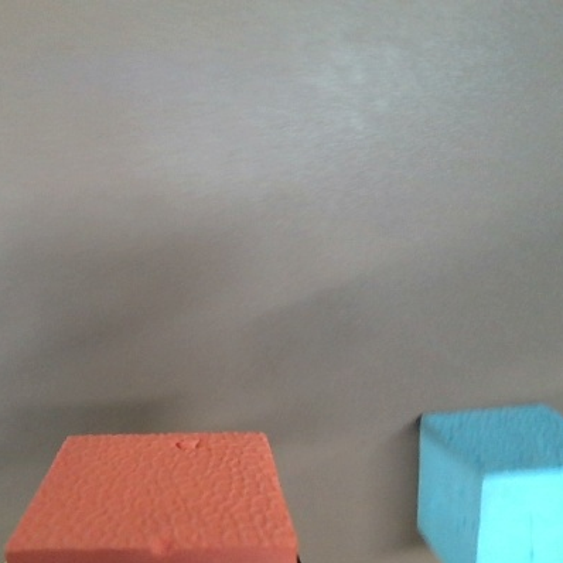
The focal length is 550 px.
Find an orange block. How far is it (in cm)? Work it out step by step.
Position in the image: (152, 548)
Edge pixels: (6, 555), (296, 555)
Apparent size = 296 − 6 = 290 px
Real size ≈ 5.9 cm
Depth = focal length × real size / apparent size = 550 × 5.9 / 290 = 11.2 cm
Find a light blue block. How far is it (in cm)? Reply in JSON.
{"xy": [524, 494], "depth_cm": 20.6}
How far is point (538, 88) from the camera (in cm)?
21.7
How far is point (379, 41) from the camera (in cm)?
21.3
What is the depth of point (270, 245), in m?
0.234
